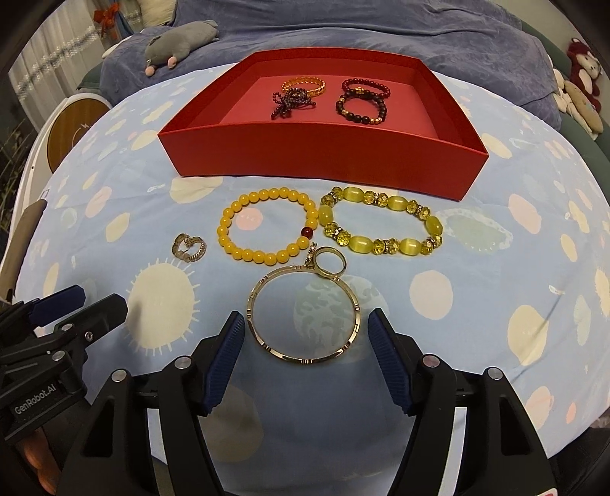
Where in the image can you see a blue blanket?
(343, 34)

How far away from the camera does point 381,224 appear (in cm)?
14.9

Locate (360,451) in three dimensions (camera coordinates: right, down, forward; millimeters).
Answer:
(28, 99, 87)

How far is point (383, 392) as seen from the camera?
0.336ft

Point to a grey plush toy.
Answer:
[178,44]

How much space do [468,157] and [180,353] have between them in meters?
0.217

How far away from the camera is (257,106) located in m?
0.235

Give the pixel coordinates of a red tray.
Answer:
(320, 152)

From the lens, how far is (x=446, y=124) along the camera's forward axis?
0.554 ft

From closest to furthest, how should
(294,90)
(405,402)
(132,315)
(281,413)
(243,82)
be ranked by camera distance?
(405,402)
(281,413)
(132,315)
(294,90)
(243,82)

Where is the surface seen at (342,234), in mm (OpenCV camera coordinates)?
(22, -14, 142)

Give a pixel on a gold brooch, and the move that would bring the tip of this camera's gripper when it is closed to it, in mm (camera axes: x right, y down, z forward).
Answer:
(189, 247), offset (-82, -43, 21)

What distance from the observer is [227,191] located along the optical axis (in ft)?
0.560

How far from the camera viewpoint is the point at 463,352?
4.18 inches

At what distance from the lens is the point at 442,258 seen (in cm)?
13.4

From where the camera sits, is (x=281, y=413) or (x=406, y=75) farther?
(x=406, y=75)

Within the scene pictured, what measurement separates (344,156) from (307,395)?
0.469 ft

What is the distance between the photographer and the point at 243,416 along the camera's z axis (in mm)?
101

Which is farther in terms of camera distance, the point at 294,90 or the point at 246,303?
the point at 294,90

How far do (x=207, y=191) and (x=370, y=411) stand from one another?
0.617 feet

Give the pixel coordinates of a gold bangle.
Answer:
[263, 339]

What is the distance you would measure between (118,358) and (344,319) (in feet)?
0.513

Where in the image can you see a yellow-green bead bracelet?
(381,244)
